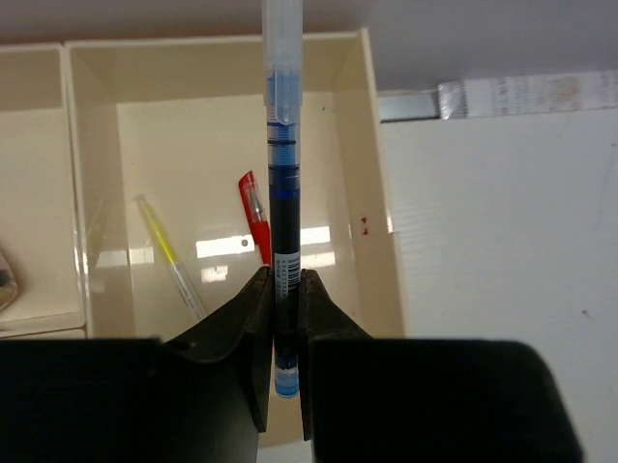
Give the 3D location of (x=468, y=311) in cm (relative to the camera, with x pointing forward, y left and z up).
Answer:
(29.0, -12.2, -6.1)

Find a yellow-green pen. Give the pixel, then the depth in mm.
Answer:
[170,256], 258 mm

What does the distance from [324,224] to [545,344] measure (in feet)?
0.651

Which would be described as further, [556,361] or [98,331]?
[556,361]

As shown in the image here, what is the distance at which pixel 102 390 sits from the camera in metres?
0.031

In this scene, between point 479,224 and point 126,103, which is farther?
point 479,224

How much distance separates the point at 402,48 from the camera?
0.259m

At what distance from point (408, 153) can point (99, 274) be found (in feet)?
0.752

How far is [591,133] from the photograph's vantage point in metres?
0.321

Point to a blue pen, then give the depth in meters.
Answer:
(282, 183), 0.111 meters

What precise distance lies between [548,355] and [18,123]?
0.425 meters

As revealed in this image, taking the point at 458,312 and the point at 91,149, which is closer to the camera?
the point at 91,149

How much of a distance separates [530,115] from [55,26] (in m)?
0.337

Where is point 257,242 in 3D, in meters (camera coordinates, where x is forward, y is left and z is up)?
(0.266, 0.036, -0.007)

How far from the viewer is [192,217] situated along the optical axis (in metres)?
0.265

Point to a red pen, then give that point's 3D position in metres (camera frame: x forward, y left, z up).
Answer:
[253,217], at (0.266, 0.039, 0.010)

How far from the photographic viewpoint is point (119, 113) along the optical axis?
26.5cm

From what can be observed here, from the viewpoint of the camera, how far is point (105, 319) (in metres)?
0.206

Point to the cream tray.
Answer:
(373,191)

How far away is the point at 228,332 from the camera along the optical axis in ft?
0.272

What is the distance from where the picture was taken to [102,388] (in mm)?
31
